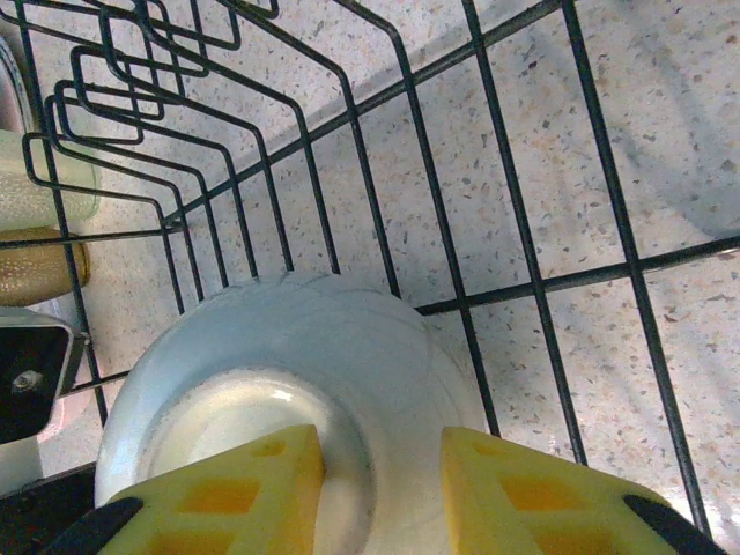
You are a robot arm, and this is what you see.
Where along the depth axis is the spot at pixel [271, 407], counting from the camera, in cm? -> Around 9.4 cm.
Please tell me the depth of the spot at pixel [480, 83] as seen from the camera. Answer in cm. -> Around 16.1 cm.
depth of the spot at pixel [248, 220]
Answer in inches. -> Around 9.9 in.
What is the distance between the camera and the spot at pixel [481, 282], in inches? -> Around 6.7 in.
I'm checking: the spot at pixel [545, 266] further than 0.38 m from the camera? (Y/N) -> N.
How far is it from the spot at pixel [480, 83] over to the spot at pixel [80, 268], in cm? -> Around 37.7 cm.
